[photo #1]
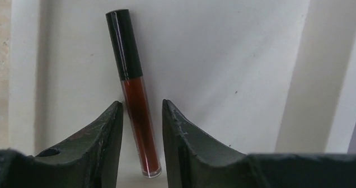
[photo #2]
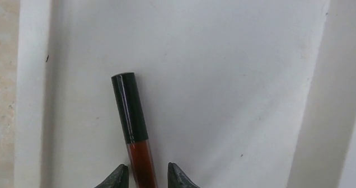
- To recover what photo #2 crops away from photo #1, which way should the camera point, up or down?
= down
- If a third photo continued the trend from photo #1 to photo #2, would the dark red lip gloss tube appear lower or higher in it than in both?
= lower
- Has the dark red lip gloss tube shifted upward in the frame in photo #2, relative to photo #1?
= no
